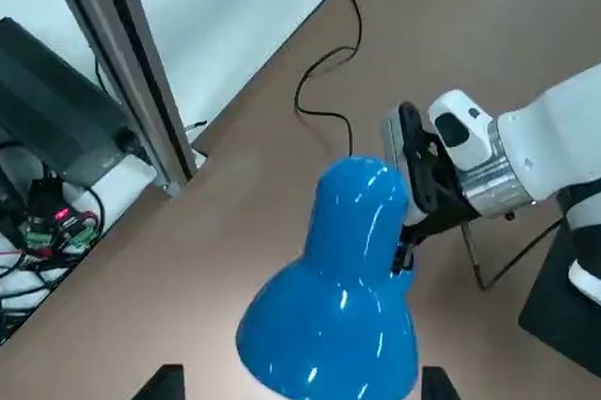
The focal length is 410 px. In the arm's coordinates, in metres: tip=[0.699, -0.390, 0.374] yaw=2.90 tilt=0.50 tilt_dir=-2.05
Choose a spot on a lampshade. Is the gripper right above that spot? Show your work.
Lampshade: at (326, 334)
Spot straight below the gripper: (299, 377)
Offset right in the picture ≈ 0.014 m
Offset up in the picture ≈ 0.022 m
Picture right, in the arm's axes = (cos(yaw), sin(yaw)) = (cos(2.90), sin(2.90)) = (-0.971, 0.239)
Picture up, in the arm's axes = (-sin(yaw), cos(yaw)) = (-0.239, -0.971)
Move = offset right × picture right + offset up × picture up = 0.014 × (-0.971, 0.239) + 0.022 × (-0.239, -0.971) = (-0.019, -0.018) m
New position = tip + move = (0.699, -0.390) + (-0.019, -0.018) = (0.680, -0.408) m
Distance to move = √((-0.019)² + (-0.018)²) = 0.026 m
Lined up (within 0.02 m)? 0.026 ≥ 0.02, so no
